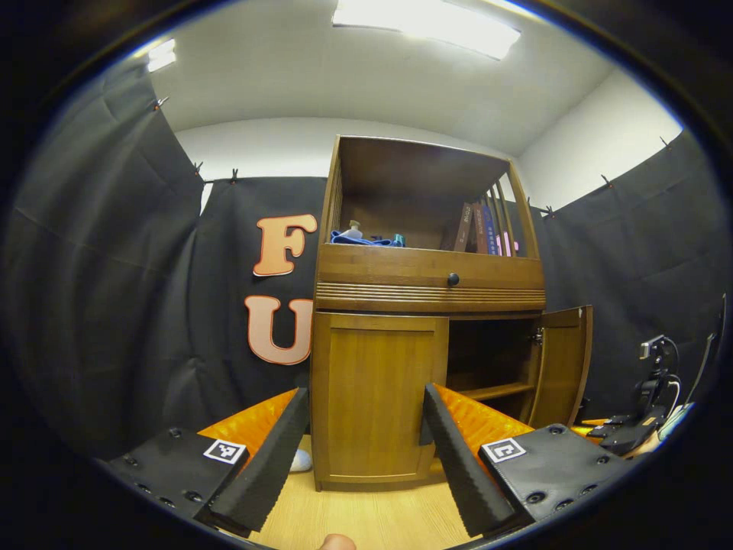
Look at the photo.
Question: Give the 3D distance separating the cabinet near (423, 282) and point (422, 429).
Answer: 36.3 centimeters

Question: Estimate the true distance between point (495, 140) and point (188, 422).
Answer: 364.3 centimeters

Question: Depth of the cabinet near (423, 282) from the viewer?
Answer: 49.7 centimeters

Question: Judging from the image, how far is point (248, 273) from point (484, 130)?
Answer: 282.2 centimeters

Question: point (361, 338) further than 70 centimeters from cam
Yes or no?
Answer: no

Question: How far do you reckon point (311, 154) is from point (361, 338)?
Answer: 221.4 centimeters

